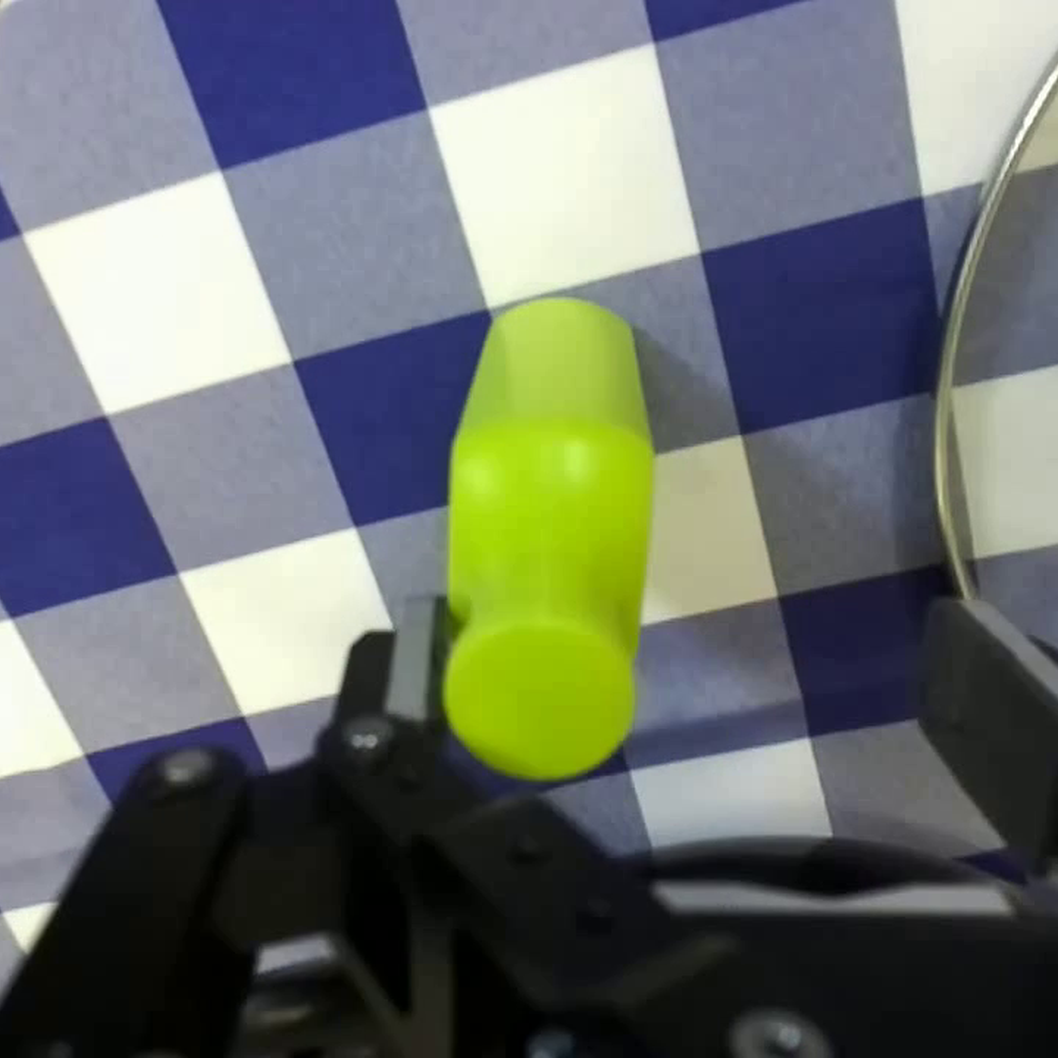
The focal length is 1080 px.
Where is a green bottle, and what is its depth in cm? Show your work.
Pixel: (550, 457)
Edge pixels: (450, 534), (647, 543)
Apparent size = sqrt((647 - 450)^2 + (543 - 534)^2) = 197 px
True size ≈ 2.9 cm
Distance = focal length * true size / apparent size = 1080 * 2.9 / 197 = 15.9 cm
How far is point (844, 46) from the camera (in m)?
0.206
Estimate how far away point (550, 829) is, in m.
0.098
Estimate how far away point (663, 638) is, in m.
0.262
